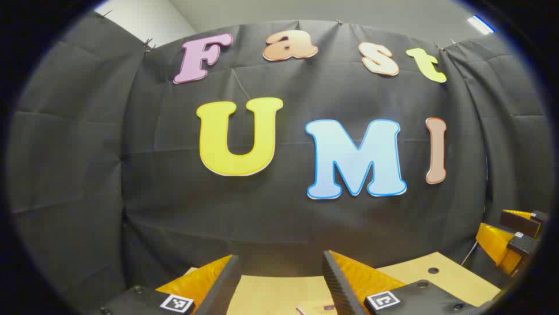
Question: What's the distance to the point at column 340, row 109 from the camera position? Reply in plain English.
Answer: The camera is 72.9 centimeters from the point at column 340, row 109.

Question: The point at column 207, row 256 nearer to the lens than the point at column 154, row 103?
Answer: Yep.

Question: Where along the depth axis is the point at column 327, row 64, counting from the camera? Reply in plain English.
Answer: About 78.9 centimeters.

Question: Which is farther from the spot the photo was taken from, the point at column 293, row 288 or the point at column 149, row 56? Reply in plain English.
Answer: Looks like the point at column 149, row 56.

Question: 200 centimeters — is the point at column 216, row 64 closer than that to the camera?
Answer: Yep.

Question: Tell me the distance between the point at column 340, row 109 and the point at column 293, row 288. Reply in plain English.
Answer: The distance is about 82.7 centimeters.

